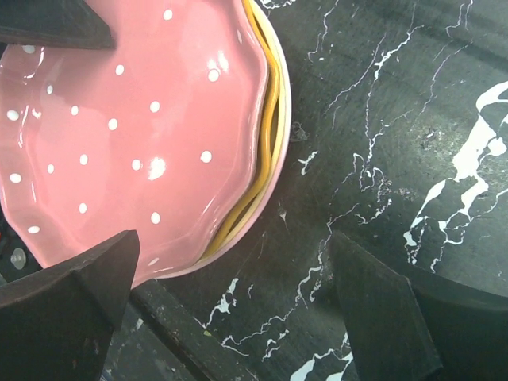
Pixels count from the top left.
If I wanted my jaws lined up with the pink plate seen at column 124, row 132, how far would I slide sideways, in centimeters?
5.9 cm to the left.
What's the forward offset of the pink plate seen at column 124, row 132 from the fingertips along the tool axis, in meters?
0.077 m.
